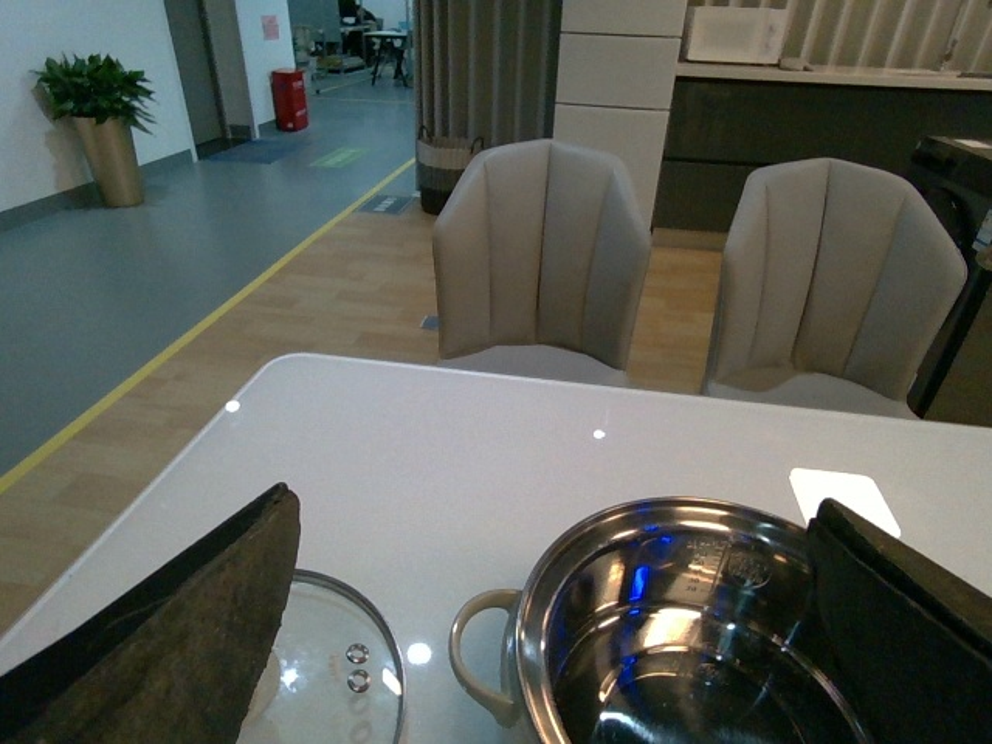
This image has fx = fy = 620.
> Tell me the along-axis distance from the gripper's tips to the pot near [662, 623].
0.202 m.
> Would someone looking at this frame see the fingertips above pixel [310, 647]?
Yes.
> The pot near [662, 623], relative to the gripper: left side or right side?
Right.
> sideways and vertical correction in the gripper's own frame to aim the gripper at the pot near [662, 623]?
0.105 m right, 0.282 m down.
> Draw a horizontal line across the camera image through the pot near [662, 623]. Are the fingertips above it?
Yes.
